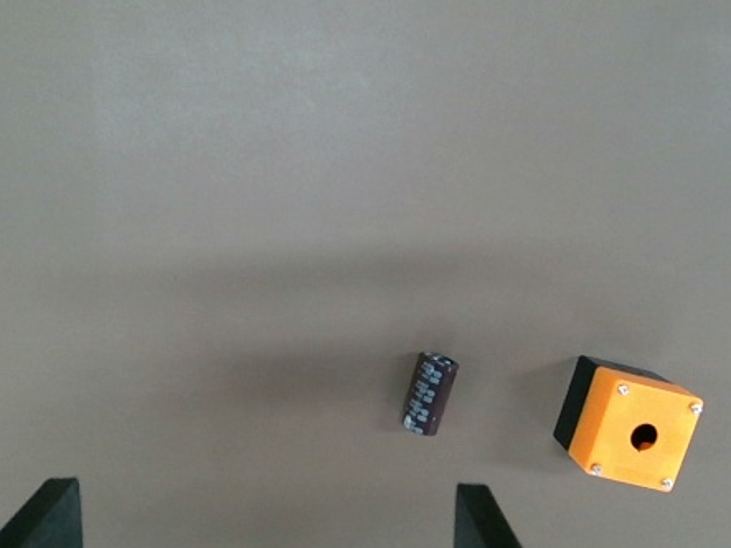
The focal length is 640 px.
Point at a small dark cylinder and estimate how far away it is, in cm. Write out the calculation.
Position in the image: (431, 393)
Endpoints: (414, 433), (440, 354)
Apparent size = √((440 - 414)² + (433 - 354)²) = 83 px
Physical size ≈ 6.8 cm
Distance = focal length · physical size / apparent size = 640 · 6.8 / 83 = 52.4 cm
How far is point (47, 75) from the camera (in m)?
0.480
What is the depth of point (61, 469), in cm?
53.5
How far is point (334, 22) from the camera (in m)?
0.483
